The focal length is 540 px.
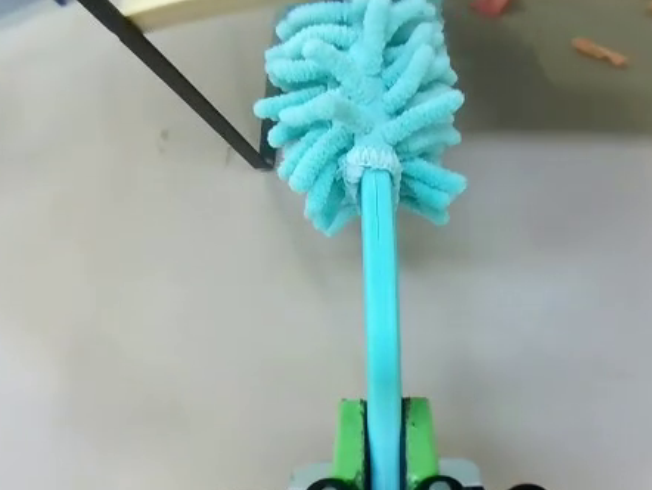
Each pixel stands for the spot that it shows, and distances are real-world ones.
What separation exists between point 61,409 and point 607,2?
1.600 ft

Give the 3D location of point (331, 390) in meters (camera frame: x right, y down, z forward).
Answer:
(0.003, 0.082, 0.298)

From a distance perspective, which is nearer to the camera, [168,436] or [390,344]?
[390,344]

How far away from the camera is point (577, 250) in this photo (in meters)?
0.26

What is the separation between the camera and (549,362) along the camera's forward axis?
0.26 metres

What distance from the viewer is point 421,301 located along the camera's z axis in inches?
11.43

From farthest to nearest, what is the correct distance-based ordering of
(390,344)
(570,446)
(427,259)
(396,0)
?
(427,259), (570,446), (396,0), (390,344)

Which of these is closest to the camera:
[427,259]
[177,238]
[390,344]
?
[390,344]

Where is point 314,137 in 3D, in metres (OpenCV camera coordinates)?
(-0.003, -0.031, 0.155)

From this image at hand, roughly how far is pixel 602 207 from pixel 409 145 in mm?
166

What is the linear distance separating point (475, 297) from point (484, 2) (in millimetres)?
194

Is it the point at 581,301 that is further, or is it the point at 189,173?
the point at 189,173

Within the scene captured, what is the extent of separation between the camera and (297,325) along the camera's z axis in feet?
1.03

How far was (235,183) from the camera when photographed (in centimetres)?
35.8

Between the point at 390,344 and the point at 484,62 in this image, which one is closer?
the point at 390,344

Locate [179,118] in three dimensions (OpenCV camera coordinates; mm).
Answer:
(-112, -97, 394)

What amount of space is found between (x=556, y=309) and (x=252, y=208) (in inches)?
7.74

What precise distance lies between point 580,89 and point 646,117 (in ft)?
0.14

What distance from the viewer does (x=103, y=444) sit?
351 mm

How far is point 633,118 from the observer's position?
0.27 metres

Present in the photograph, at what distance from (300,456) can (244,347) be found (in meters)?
0.08

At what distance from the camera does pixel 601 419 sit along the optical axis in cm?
23.7

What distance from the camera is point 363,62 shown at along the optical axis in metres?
0.16
